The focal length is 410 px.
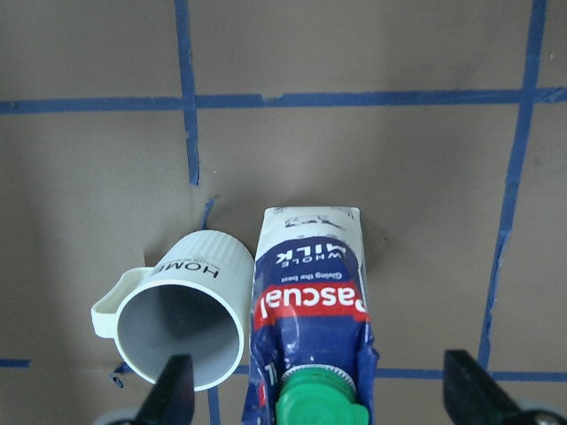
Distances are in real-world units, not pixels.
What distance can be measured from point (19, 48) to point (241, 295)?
0.810 ft

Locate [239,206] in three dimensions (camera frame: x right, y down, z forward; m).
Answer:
(-0.037, -0.005, 0.333)

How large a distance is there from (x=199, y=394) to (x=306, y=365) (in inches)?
10.73

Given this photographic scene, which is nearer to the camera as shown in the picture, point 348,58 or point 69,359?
point 348,58

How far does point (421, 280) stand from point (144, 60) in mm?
276

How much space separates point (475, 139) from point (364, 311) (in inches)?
7.72

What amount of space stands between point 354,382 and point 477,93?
229mm

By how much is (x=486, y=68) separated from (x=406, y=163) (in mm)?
85

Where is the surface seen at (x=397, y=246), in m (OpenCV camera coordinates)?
(0.091, 0.028, 0.335)

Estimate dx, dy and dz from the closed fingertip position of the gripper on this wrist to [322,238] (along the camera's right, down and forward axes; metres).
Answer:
(0.008, -0.044, 0.059)

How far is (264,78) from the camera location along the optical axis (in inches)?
11.83

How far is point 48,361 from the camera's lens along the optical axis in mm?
394

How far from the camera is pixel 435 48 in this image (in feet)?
0.941

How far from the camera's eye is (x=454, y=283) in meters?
0.341

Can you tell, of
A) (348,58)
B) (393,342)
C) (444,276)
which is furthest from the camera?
(393,342)

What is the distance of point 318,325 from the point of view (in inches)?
6.59

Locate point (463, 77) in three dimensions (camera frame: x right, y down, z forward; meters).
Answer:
(0.126, -0.096, 0.292)

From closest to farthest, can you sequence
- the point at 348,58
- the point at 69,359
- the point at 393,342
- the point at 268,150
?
the point at 348,58 → the point at 268,150 → the point at 393,342 → the point at 69,359

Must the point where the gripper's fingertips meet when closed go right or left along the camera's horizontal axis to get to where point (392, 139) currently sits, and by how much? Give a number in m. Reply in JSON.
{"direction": "right", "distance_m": 0.068}

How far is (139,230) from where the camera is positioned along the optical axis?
1.132 feet

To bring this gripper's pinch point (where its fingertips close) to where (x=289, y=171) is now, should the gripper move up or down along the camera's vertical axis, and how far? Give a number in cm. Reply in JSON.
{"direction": "up", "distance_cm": 9.0}

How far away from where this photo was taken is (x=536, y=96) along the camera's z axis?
0.960 feet

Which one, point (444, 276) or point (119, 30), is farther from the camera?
point (444, 276)

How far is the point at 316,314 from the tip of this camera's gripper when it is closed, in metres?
0.018

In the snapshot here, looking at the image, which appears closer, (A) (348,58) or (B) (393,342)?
(A) (348,58)

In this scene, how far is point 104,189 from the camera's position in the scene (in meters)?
0.335

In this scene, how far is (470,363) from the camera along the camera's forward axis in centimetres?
13.1
